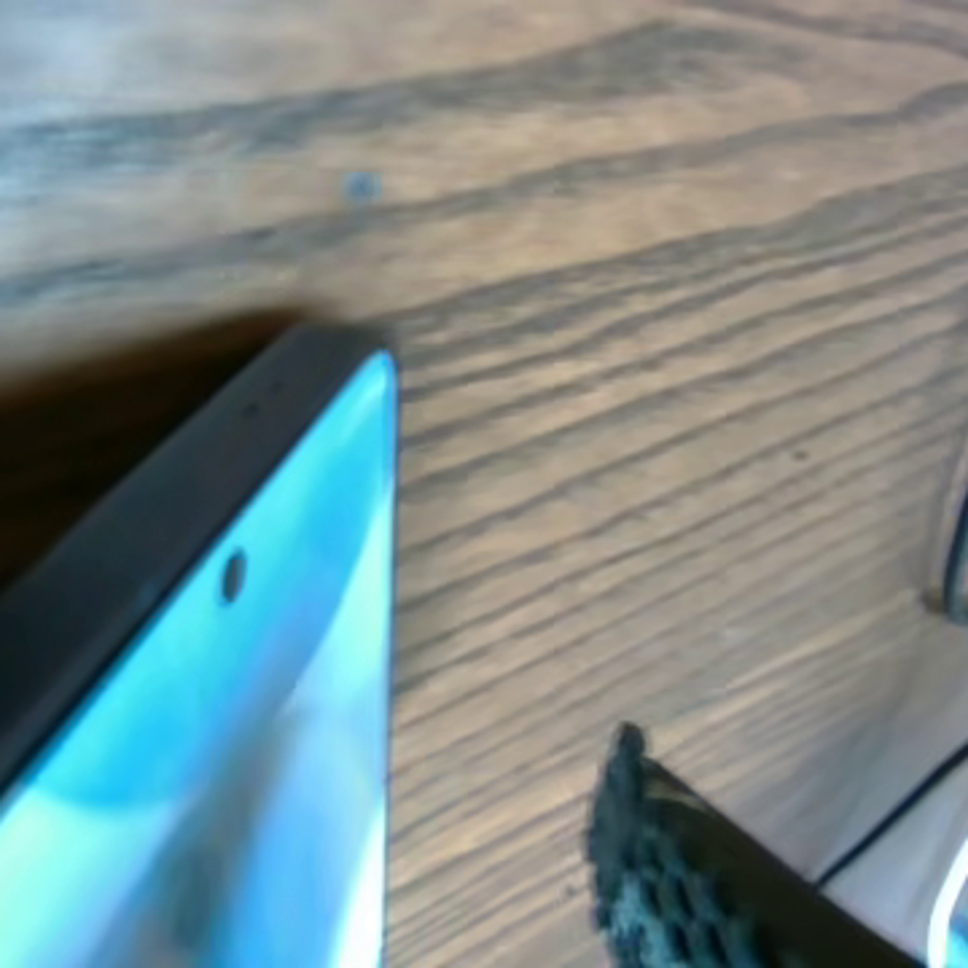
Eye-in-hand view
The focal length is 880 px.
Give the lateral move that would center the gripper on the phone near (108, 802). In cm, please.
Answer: It's 1.6 centimetres left.
